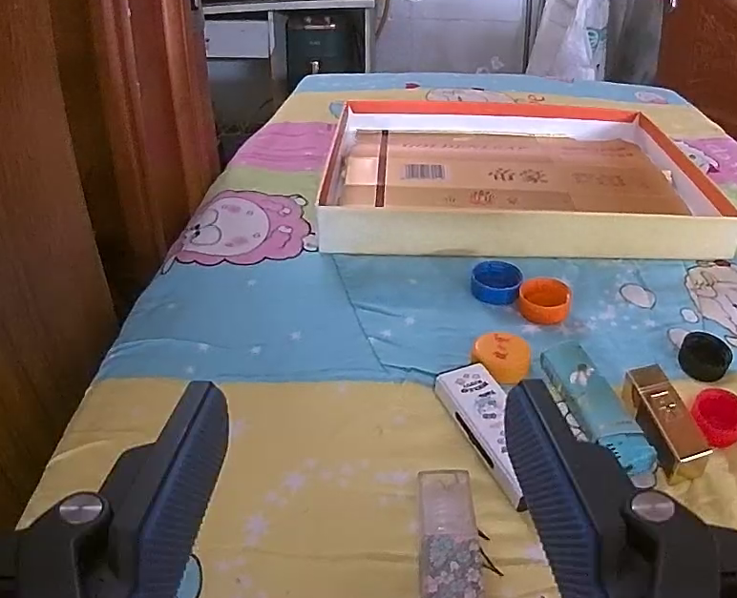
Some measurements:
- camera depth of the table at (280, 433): 0.250 metres.
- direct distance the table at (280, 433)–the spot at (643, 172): 0.390 metres.
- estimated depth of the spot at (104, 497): 0.079 metres.
